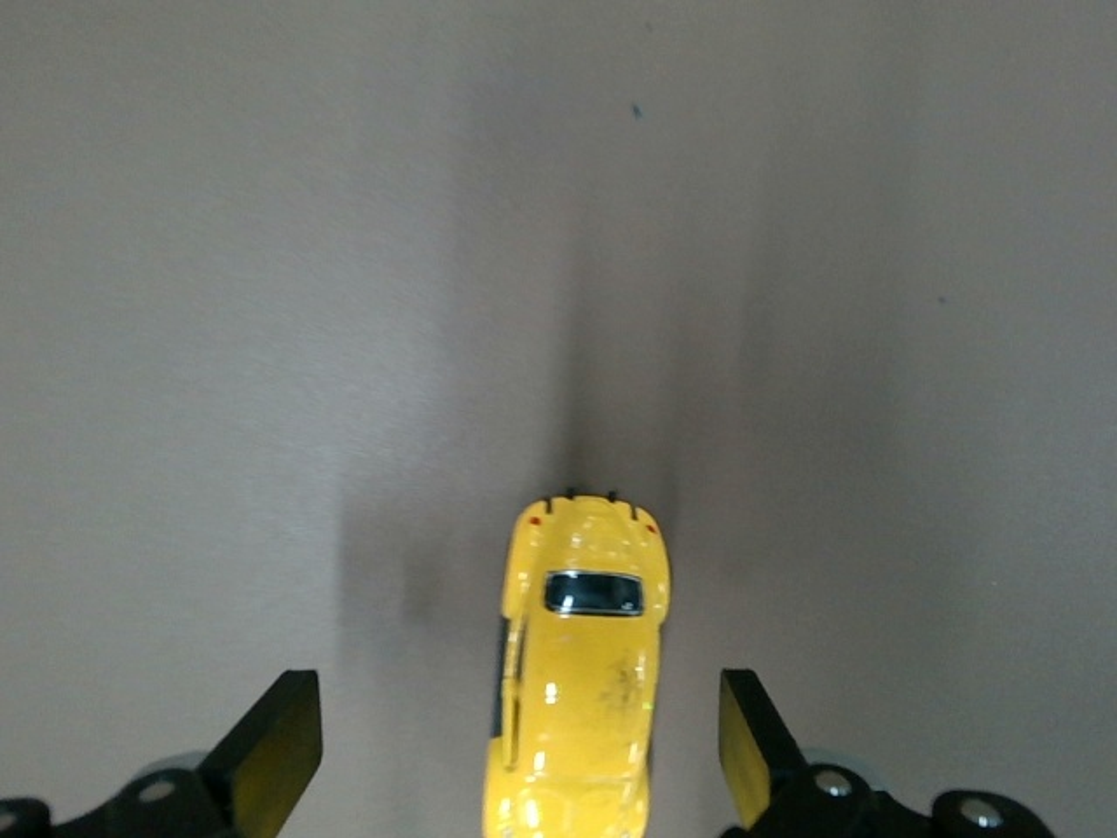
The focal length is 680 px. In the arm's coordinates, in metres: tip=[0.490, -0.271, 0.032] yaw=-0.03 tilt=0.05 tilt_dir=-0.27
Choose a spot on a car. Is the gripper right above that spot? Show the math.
Car: at (587, 575)
Where the gripper would land: (521, 680)
Error right in the picture ≈ 0.017 m
Error up in the picture ≈ 0.026 m
Picture right, in the arm's axes = (cos(yaw), sin(yaw)) = (cos(-0.03), sin(-0.03)) = (1.000, -0.030)
Picture up, in the arm's axes = (-sin(yaw), cos(yaw)) = (0.030, 1.000)
Move = error right * picture right + error up * picture up = 0.017 * (1.000, -0.030) + 0.026 * (0.030, 1.000) = (0.018, 0.025) m
New position = tip + move = (0.490, -0.271) + (0.018, 0.025) = (0.508, -0.246) m
Length of the move = sqrt(0.018^2 + 0.025^2) = 0.031 m
Lined up (within 0.02 m)? 0.031 >= 0.02, so no
